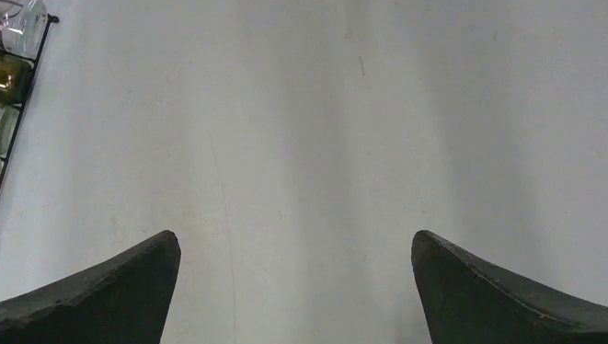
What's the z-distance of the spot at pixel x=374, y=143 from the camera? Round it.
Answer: Close to 43 cm.
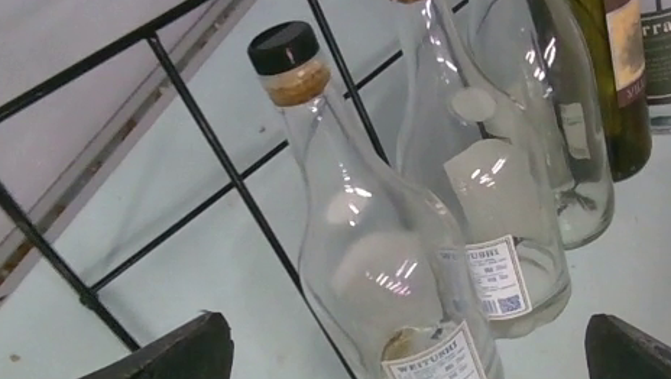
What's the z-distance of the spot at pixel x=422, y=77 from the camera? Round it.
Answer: Close to 35 cm.
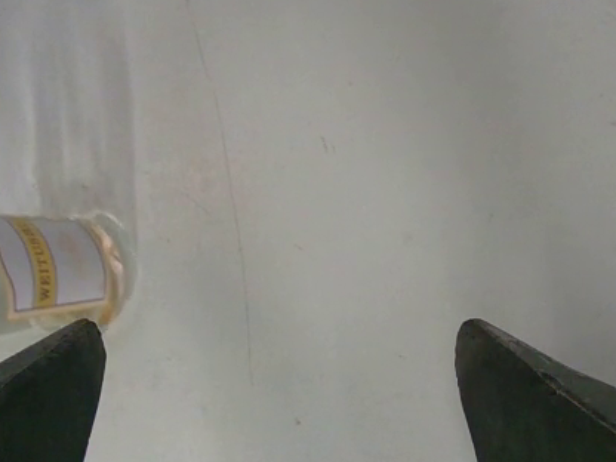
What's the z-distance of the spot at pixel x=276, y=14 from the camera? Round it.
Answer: Close to 40 cm.
